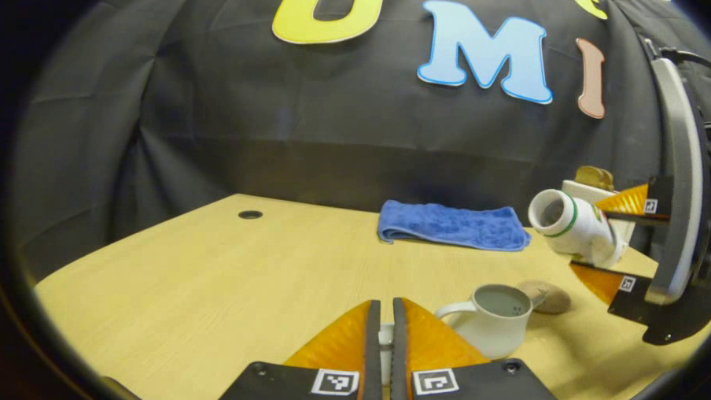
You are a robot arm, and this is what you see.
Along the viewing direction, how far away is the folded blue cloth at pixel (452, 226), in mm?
523 millimeters
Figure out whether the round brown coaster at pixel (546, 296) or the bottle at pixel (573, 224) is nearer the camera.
the bottle
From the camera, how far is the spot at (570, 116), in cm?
48.6 centimeters
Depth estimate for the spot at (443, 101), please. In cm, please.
55.6 centimeters
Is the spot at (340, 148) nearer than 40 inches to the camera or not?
yes
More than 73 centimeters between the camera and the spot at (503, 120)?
no
